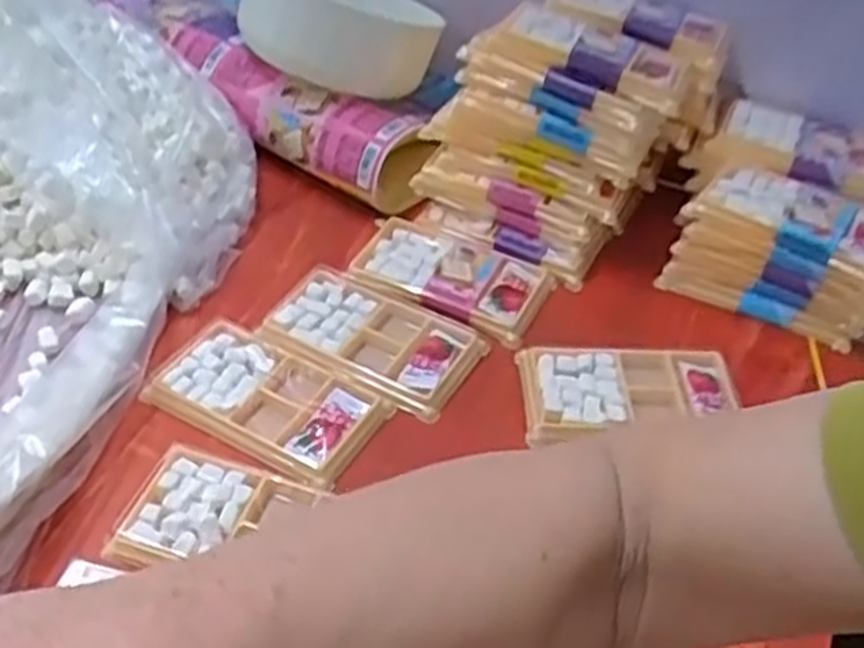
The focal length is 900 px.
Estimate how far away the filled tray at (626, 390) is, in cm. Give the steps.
Edges: (522, 397), (724, 360)
Physical size ~ 13.1 cm
Size in the image = sqrt((724 - 522)**2 + (397 - 360)**2) = 205 px
Depth = focal length * physical size / size in the image = 900 * 13.1 / 205 = 57.5 cm
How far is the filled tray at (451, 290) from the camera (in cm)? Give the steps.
Edges: (371, 237), (536, 314)
Physical size ~ 12.9 cm
Size in the image = sqrt((536 - 371)**2 + (314 - 237)**2) = 182 px
Depth = focal length * physical size / size in the image = 900 * 12.9 / 182 = 63.8 cm
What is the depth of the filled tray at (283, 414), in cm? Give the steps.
Edges: (176, 353), (360, 451)
Physical size ~ 12.9 cm
Size in the image = sqrt((360 - 176)**2 + (451 - 353)**2) = 208 px
Depth = focal length * physical size / size in the image = 900 * 12.9 / 208 = 55.8 cm
